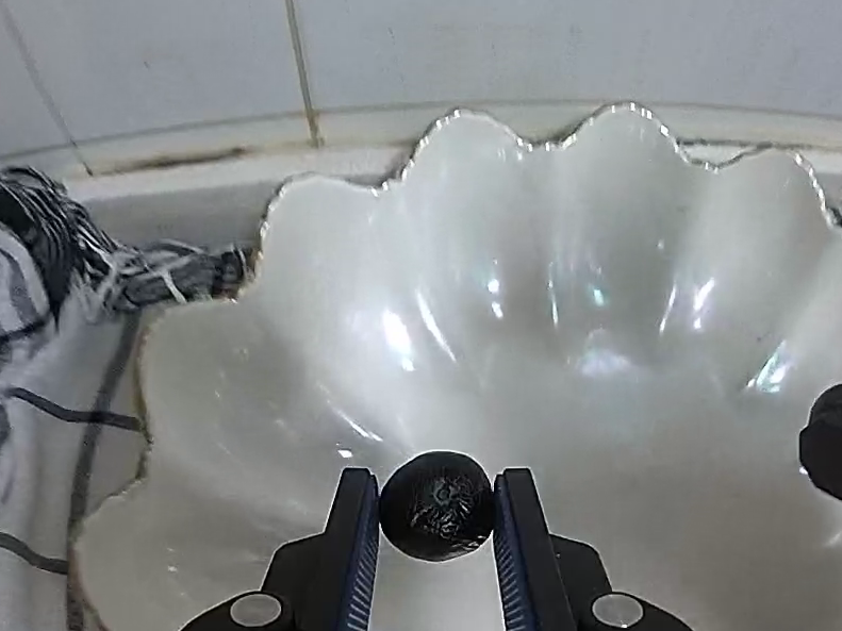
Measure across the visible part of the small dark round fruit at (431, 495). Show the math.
True size ≈ 2.1 cm
Opposite edges: (418, 456), (452, 557)
Size in pixels = √((452 − 418)² + (557 − 456)²) = 107 px
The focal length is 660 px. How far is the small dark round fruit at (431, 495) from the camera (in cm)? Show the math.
Distance = focal length × true size / size in pixels = 660 × 2.1 / 107 = 13.0 cm
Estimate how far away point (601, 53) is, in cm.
22.2
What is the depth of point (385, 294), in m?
0.212
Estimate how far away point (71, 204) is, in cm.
24.0
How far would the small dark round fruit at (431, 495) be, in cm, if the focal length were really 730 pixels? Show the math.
Distance = focal length × true size / size in pixels = 730 × 2.1 / 107 = 14.3 cm
